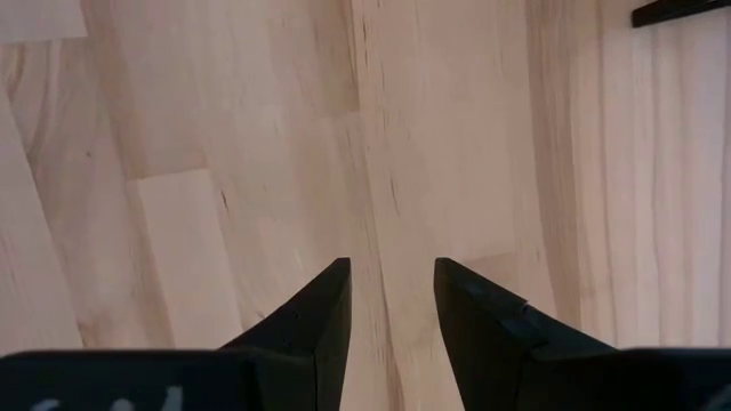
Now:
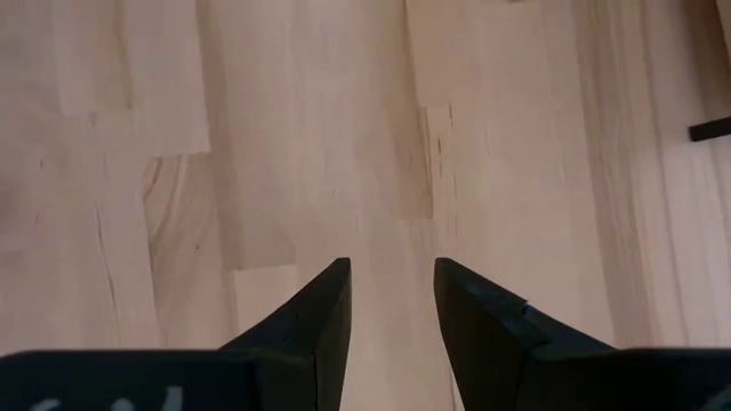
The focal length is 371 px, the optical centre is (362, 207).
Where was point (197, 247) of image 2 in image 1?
[87, 153]
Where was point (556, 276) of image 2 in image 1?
[490, 175]
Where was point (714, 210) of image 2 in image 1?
[647, 103]
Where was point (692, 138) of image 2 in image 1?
[633, 24]
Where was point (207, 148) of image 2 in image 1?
[83, 33]
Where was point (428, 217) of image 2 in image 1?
[355, 113]
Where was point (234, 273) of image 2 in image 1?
[137, 182]
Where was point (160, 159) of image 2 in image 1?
[22, 45]
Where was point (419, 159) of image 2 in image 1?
[343, 46]
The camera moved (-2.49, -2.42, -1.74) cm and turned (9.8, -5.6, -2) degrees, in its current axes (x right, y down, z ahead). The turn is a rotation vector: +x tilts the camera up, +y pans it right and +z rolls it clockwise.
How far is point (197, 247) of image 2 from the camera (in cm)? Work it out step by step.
Same point in image 1: (87, 153)
Lens distortion: small
Without the rotation = (87, 153) rotated by (-9.8, 5.6, 2) degrees = (143, 210)
Shift in x = 143 - 197 = -54 px
Pixels from centre = 143 - 362 = -219 px
Depth = (focal length × move right - pixels from centre × move ahead) / shift = (371 × (-2.49) - (-219) × (-1.74)) / (-54) = (-923.79 - 381.06) / (-54) = -1304.85 / (-54) = 24.2 cm
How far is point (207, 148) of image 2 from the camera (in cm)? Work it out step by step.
Same point in image 1: (83, 33)
Lens distortion: small
Without the rotation = (83, 33) rotated by (-9.8, 5.6, 2) degrees = (155, 106)
Shift in x = 155 - 207 = -52 px
Pixels from centre = 155 - 362 = -207 px
Depth = (focal length × move right - pixels from centre × move ahead) / shift = (371 × (-2.49) - (-207) × (-1.74)) / (-52) = (-923.79 - 360.18) / (-52) = -1283.97 / (-52) = 24.7 cm
